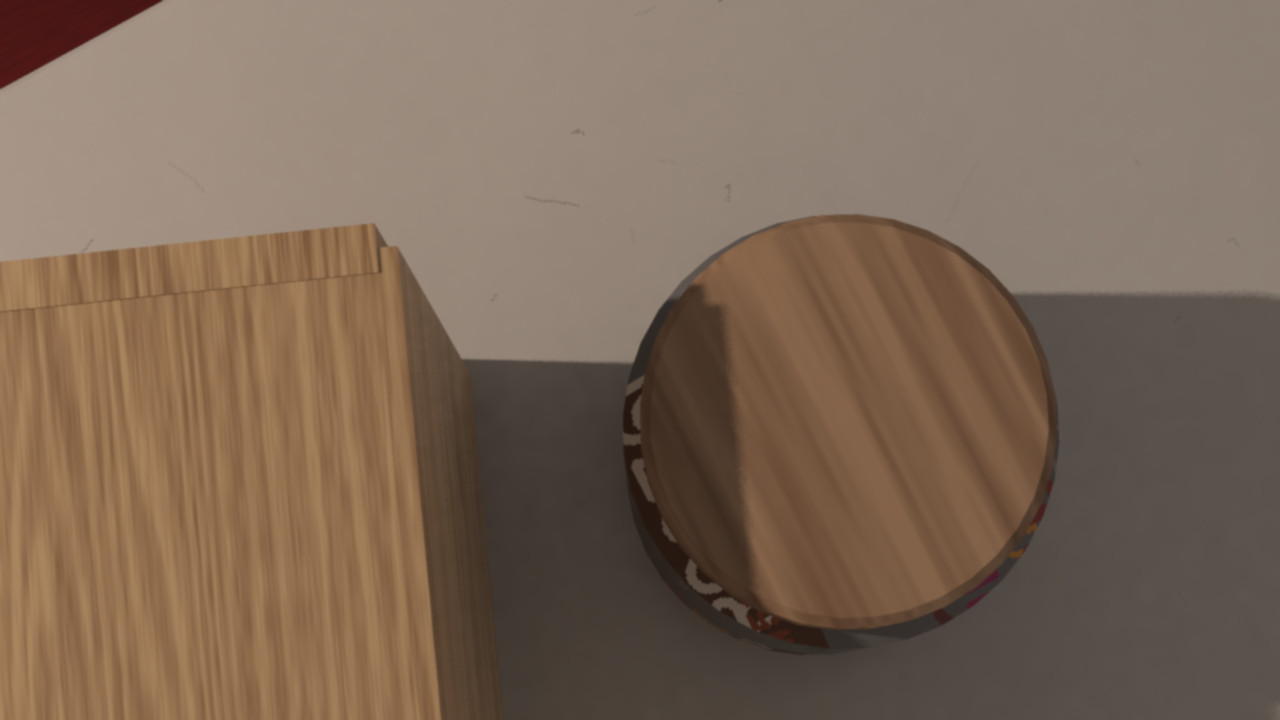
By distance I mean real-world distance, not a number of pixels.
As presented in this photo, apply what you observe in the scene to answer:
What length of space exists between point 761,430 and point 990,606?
0.133 meters

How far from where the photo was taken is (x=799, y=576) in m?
0.447

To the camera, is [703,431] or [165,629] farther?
[703,431]

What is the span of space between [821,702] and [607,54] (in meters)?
0.166

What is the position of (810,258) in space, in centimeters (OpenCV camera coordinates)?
(3.3, -2.0, 45.6)

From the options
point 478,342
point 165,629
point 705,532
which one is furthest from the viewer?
point 478,342

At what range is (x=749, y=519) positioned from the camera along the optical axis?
0.449m

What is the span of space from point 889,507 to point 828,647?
34 mm

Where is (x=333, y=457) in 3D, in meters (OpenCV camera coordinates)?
(-0.052, 0.016, 0.399)

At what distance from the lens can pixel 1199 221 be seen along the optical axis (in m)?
0.574

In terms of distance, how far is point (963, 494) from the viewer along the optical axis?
1.475 feet

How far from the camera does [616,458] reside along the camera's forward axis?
0.567 metres

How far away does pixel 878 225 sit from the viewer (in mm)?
457

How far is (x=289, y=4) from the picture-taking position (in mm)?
582

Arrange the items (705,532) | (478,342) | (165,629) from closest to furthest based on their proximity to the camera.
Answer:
(165,629) → (705,532) → (478,342)

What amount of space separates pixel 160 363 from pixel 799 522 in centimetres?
12.5

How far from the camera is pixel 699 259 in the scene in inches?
22.57

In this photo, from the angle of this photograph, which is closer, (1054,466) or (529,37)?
(1054,466)

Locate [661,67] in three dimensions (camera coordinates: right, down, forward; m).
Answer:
(0.005, -0.072, 0.580)

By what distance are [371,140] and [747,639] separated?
0.155m

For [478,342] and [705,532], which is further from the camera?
[478,342]

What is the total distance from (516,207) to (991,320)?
0.519 feet

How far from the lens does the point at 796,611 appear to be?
44.7 centimetres
